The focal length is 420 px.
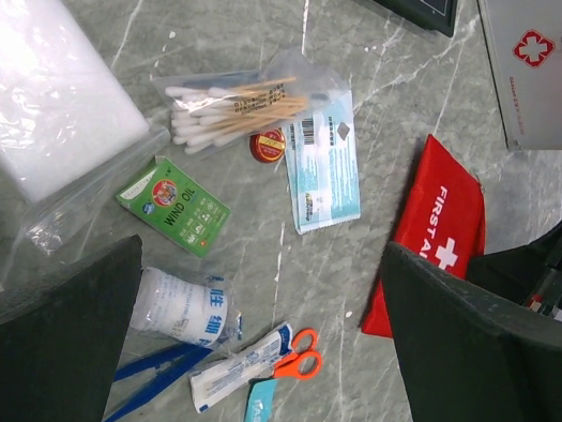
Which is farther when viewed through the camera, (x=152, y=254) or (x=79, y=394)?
(x=152, y=254)

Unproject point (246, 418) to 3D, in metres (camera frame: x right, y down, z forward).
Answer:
(-0.025, 0.152, 0.309)

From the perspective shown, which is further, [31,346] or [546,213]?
[546,213]

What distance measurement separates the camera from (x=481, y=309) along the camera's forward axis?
0.087 meters

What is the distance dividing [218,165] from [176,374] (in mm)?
135

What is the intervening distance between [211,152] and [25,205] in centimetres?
10.8

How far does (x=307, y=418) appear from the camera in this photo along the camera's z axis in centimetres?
35.4

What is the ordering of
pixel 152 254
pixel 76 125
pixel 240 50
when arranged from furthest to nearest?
1. pixel 240 50
2. pixel 152 254
3. pixel 76 125

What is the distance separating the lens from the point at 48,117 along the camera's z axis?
187 mm

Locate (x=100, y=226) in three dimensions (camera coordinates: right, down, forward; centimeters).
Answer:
(-10.1, 0.9, 23.2)

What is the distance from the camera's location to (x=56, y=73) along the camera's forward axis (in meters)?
0.188

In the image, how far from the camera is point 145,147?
8.90 inches

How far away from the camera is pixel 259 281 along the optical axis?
1.002 feet

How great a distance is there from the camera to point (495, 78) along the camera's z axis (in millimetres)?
481

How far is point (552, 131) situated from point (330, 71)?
324mm

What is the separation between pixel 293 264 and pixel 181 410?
0.416ft

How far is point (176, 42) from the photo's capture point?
0.805 feet

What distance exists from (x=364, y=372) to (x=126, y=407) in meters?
0.224

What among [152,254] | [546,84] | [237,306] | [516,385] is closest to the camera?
[516,385]

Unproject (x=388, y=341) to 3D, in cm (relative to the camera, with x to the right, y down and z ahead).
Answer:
(10.4, 12.6, 41.0)

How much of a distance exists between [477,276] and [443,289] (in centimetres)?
38.6

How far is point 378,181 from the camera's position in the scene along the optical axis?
375mm

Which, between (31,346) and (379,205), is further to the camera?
(379,205)
